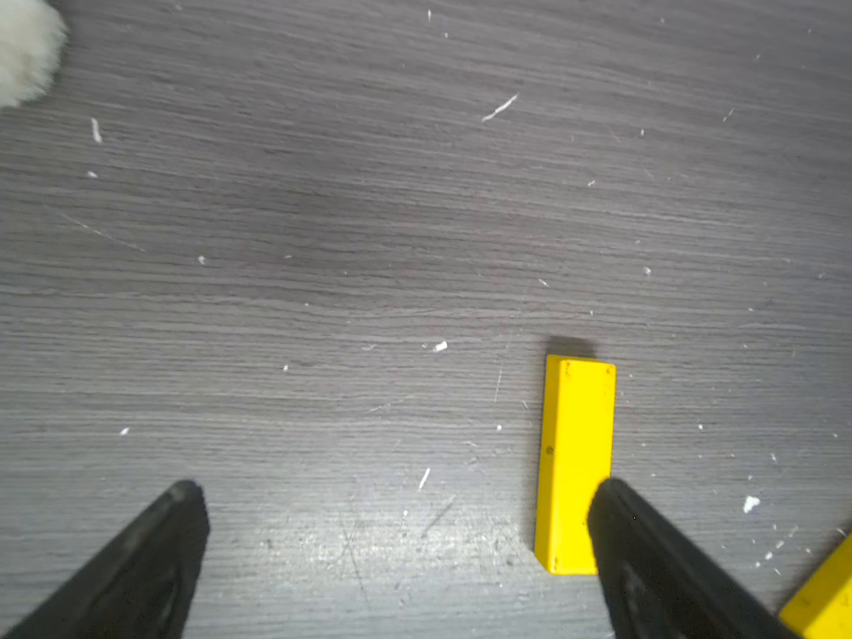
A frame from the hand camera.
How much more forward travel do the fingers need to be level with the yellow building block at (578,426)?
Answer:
About 8.7 cm, forward only.
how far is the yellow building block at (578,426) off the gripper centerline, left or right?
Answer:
Something like 8.9 cm right.
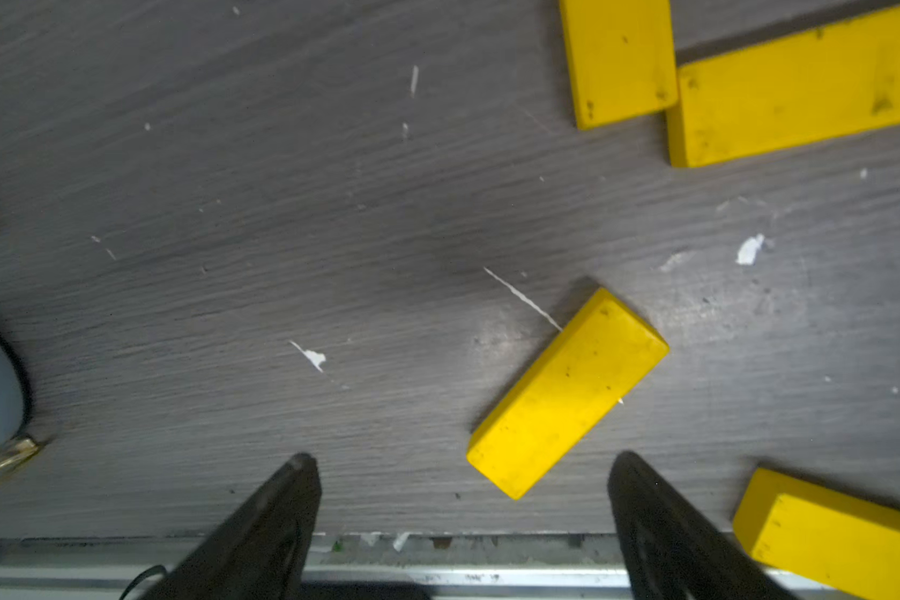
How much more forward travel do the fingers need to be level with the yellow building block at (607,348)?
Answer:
About 4.2 cm, forward only.
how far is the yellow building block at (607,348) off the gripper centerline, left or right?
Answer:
Something like 5.5 cm right.
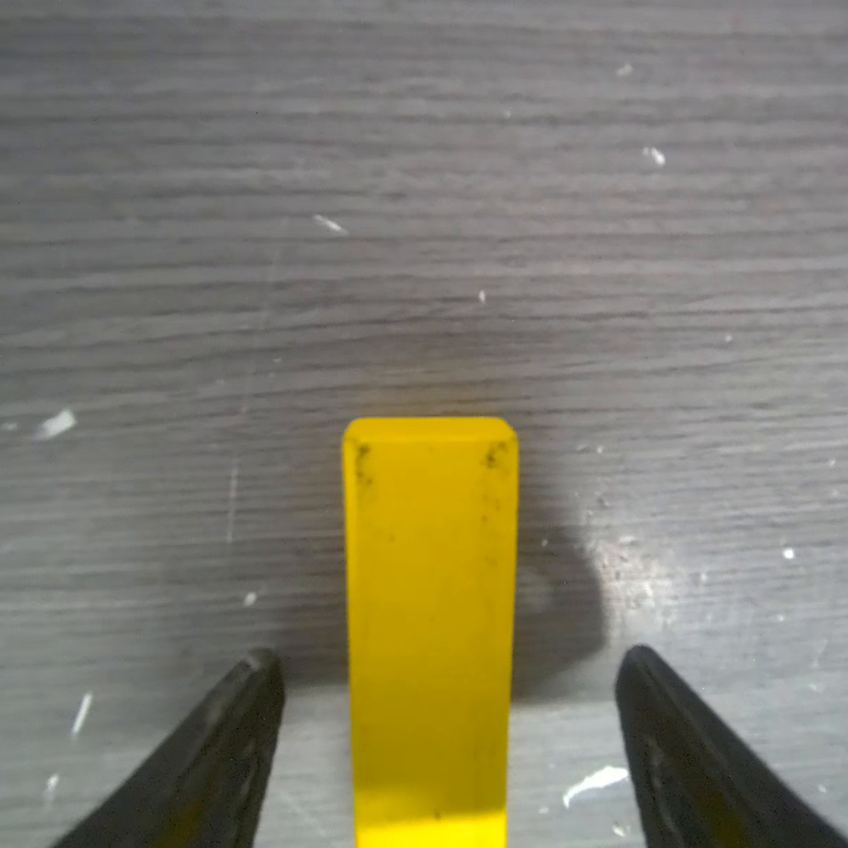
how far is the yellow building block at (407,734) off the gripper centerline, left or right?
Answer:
Something like 0.5 cm left.
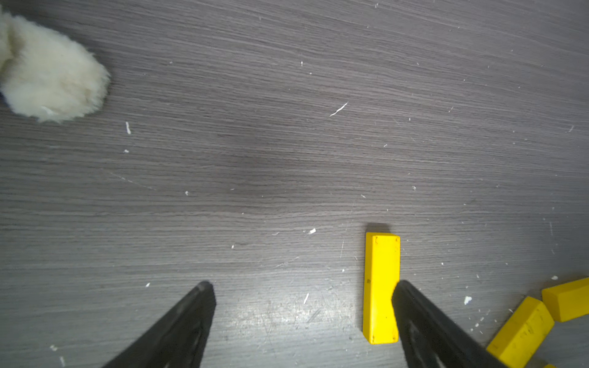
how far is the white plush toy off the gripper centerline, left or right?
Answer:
Something like 16.8 cm left.
